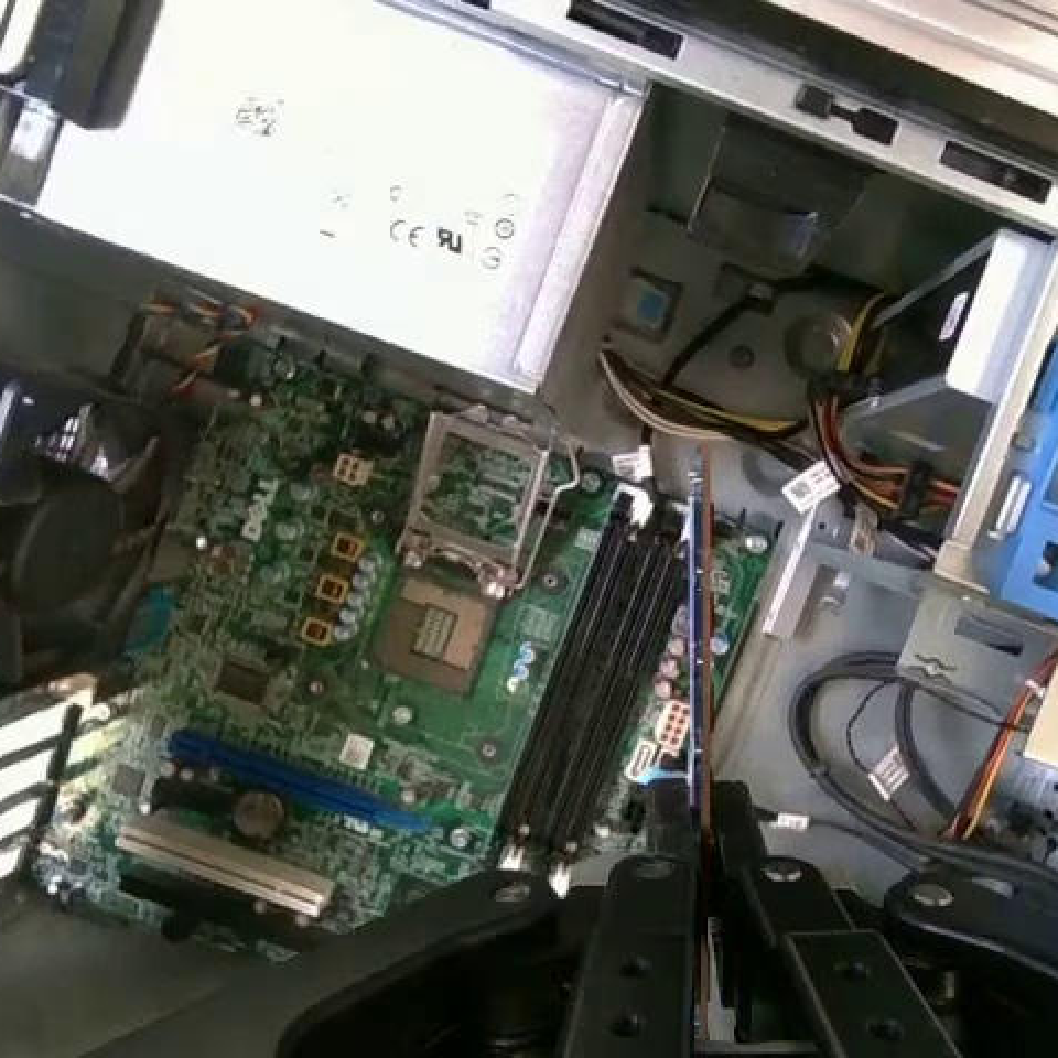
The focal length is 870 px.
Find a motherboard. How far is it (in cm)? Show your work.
Pixel: (375, 560)
Edges: (231, 945), (426, 404)
Size in the image = √((426 - 231)² + (945 - 404)²) = 575 px
Physical size ≈ 24.1 cm
Distance from the camera = focal length × physical size / size in the image = 870 × 24.1 / 575 = 36.5 cm
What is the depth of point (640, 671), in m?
0.353
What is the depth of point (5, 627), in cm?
24.1
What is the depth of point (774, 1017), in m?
0.096
